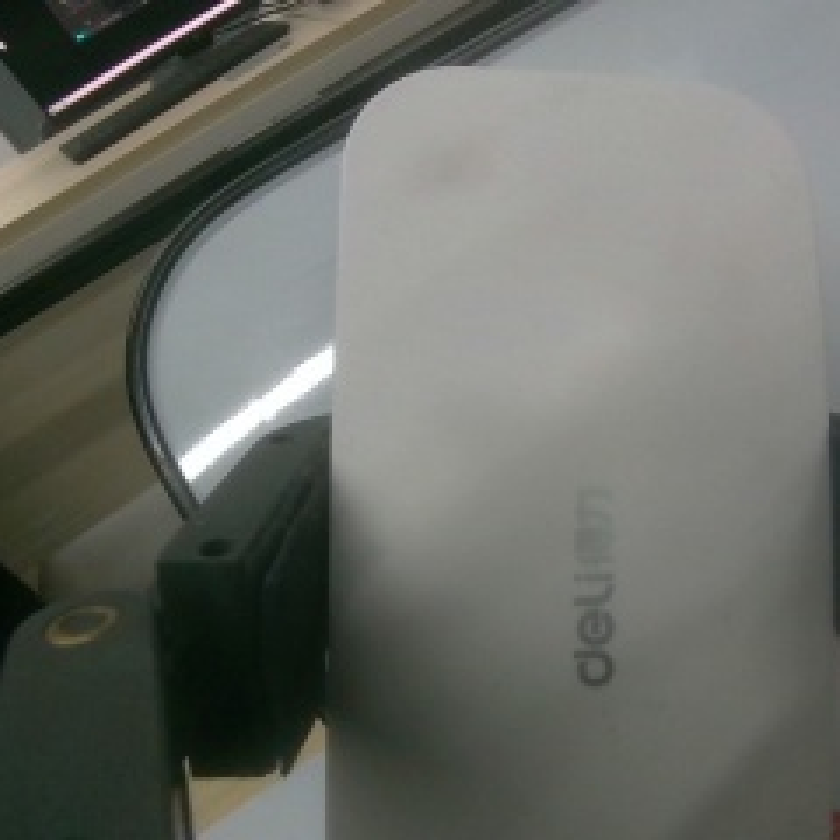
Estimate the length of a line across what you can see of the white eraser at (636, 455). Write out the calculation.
Real size ≈ 6.0 cm
Edges: (334, 455), (824, 455)
Size in pixels = 824 - 334 = 490 px
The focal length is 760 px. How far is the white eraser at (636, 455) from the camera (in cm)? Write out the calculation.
Distance = focal length · real size / size in pixels = 760 · 6.0 / 490 = 9.3 cm
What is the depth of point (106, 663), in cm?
6.1
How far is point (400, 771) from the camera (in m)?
0.09
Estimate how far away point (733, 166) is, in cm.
9.9
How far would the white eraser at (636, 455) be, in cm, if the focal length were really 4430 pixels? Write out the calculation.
Distance = focal length · real size / size in pixels = 4430 · 6.0 / 490 = 54.2 cm
